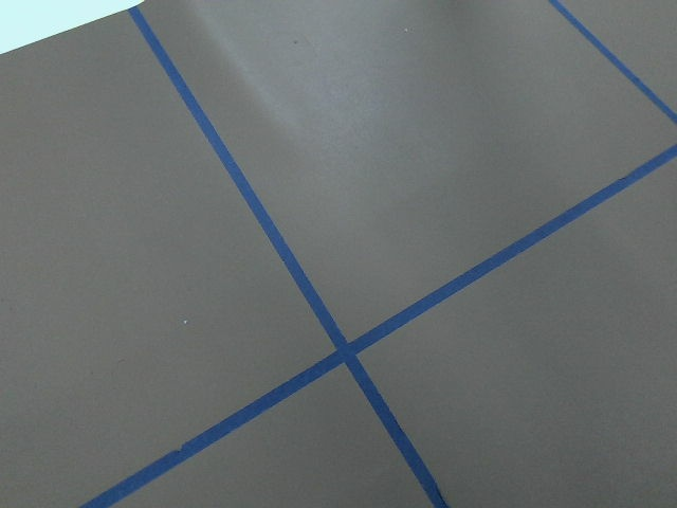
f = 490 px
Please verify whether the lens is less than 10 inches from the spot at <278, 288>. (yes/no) no
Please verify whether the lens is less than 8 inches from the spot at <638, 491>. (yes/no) no
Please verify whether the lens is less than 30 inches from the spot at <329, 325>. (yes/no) yes
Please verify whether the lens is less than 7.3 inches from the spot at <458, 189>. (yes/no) no
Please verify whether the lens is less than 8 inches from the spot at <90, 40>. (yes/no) no
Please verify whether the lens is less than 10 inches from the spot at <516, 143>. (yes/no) no
